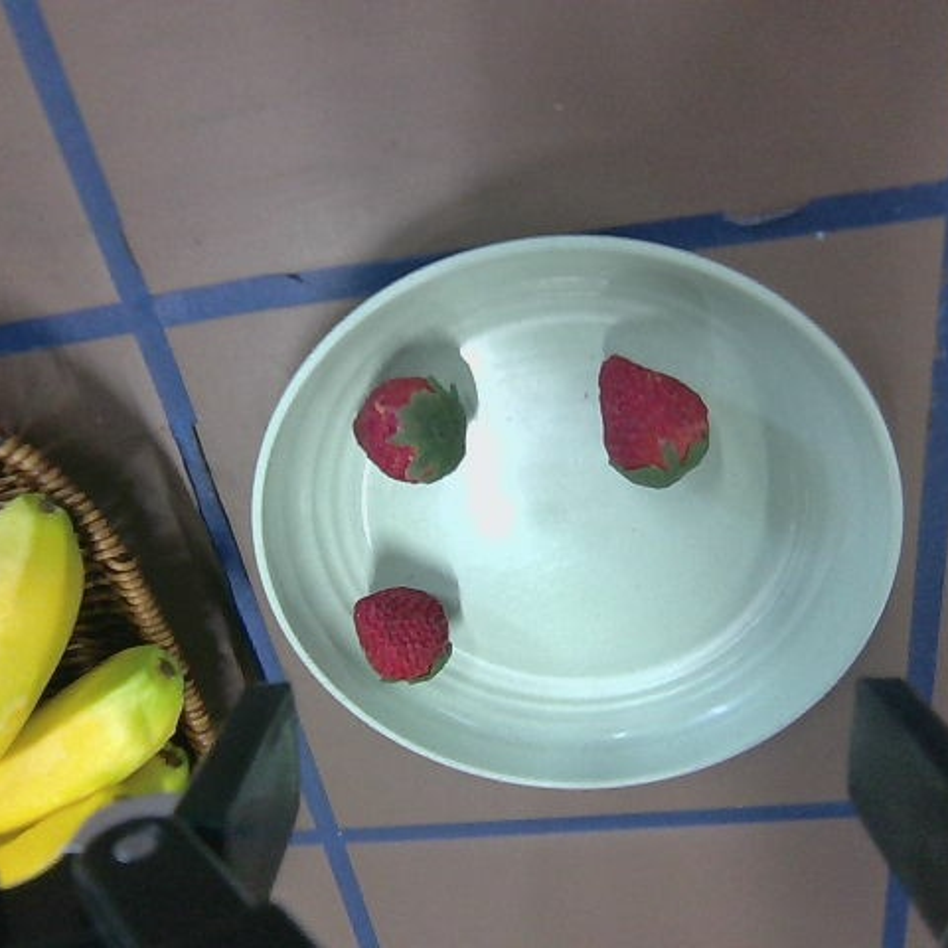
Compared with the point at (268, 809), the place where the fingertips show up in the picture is higher.
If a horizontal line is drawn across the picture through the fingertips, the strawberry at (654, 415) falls above it.
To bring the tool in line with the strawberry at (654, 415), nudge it right.
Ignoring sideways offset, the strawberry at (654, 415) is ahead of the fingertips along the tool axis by 10.2 cm.
